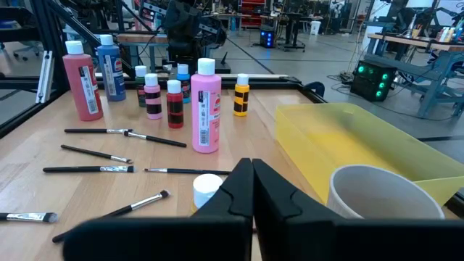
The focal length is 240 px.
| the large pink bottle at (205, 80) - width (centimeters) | 4.7 |
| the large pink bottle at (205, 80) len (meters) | 0.162 |
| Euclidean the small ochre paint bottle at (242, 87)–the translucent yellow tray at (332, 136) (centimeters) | 22.7 |
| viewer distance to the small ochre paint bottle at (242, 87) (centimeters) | 54.5 |
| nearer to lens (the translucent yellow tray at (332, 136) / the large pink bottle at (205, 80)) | large pink bottle |
